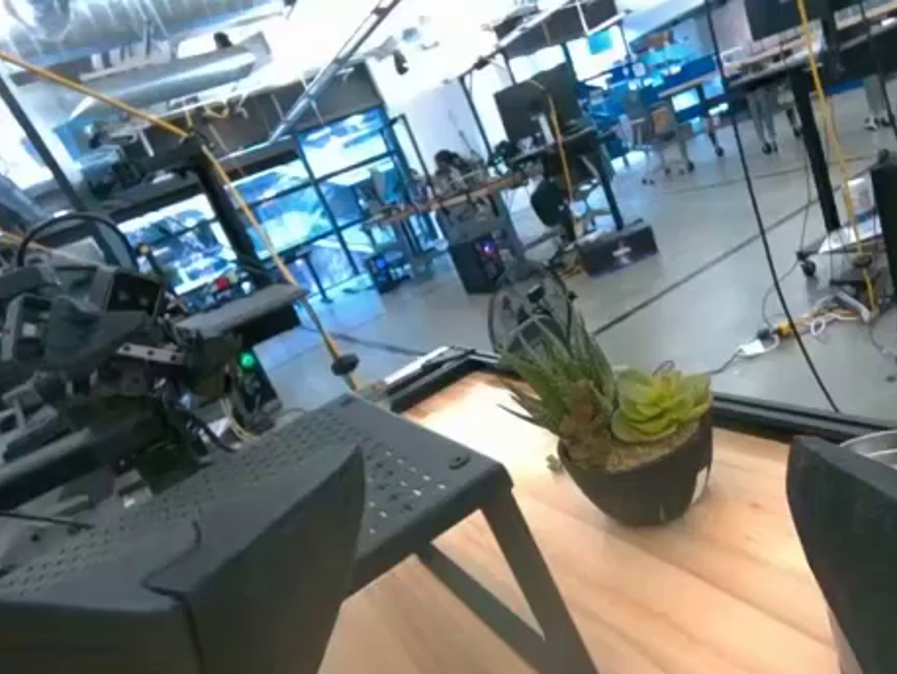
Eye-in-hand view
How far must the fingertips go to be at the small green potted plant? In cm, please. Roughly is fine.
29
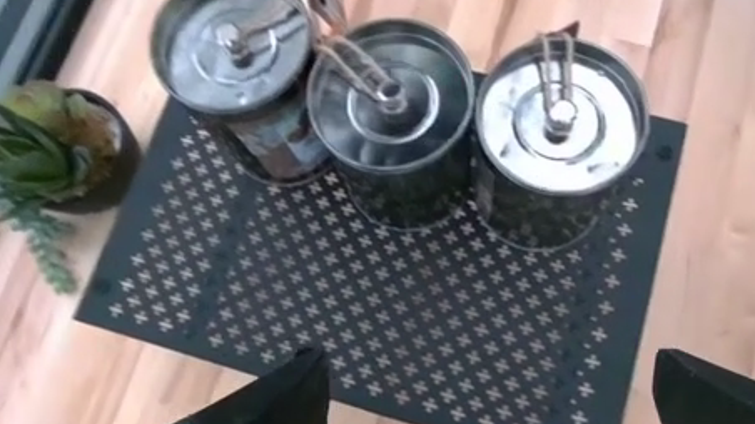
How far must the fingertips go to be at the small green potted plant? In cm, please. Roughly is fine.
42
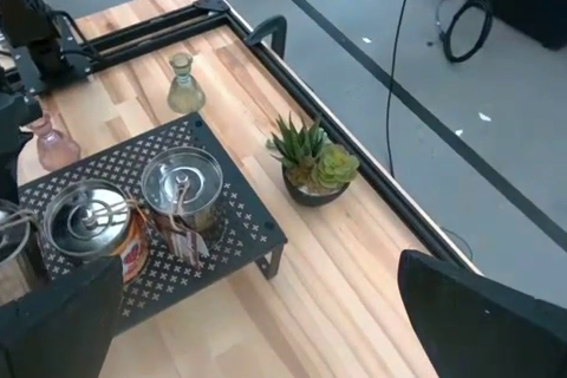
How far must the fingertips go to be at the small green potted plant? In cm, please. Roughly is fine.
45
